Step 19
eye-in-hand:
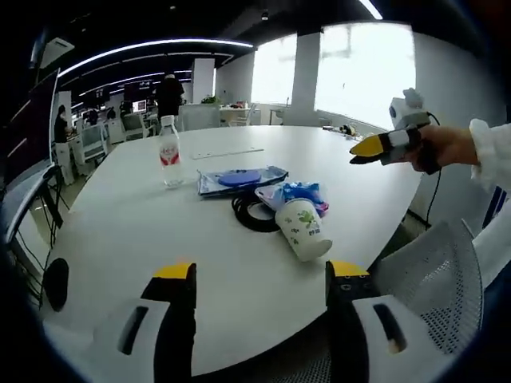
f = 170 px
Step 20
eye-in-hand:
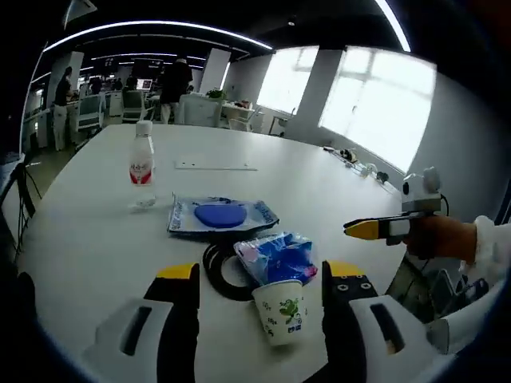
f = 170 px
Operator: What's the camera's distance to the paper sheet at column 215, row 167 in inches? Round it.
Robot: 21
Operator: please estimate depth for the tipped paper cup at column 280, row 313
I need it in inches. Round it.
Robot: 6
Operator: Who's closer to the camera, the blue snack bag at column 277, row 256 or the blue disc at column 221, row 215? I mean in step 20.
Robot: blue snack bag
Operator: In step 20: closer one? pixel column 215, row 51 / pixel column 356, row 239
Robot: pixel column 356, row 239
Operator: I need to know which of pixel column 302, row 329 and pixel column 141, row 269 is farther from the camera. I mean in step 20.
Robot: pixel column 141, row 269
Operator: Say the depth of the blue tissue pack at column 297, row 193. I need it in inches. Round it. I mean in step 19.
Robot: 13
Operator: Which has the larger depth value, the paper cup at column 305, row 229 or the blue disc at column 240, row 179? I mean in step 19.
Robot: blue disc
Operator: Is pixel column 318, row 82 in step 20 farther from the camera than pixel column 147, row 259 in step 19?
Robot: yes
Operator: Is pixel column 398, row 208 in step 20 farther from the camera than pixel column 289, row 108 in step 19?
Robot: no
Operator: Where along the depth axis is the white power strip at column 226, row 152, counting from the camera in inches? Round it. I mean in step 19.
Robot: 25
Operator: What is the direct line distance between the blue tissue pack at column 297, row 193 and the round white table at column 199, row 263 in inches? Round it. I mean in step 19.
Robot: 9
